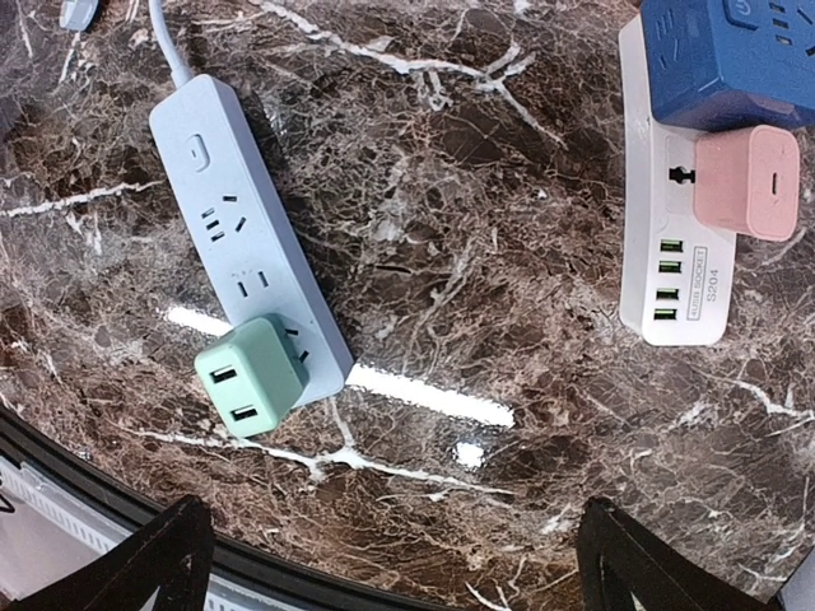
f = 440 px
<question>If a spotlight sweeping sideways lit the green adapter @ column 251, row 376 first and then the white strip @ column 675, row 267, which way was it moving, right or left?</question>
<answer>right</answer>
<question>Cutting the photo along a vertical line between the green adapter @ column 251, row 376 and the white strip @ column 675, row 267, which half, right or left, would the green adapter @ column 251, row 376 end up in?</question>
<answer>left</answer>
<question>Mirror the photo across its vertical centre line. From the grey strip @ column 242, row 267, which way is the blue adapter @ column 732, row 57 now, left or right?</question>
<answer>left</answer>
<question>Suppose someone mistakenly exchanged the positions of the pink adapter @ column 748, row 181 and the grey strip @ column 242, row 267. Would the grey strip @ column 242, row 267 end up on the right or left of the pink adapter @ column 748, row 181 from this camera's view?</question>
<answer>right</answer>
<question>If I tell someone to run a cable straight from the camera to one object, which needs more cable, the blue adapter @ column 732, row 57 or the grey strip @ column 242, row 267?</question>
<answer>the grey strip</answer>
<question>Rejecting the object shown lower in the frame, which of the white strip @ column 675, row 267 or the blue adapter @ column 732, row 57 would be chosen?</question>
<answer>the blue adapter</answer>
